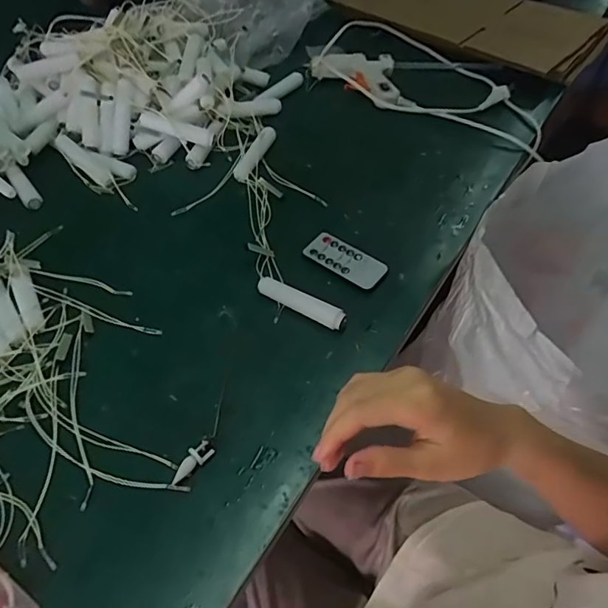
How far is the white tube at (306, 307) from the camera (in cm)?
45.0
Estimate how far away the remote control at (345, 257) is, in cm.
48.6
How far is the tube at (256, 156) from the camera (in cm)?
58.5
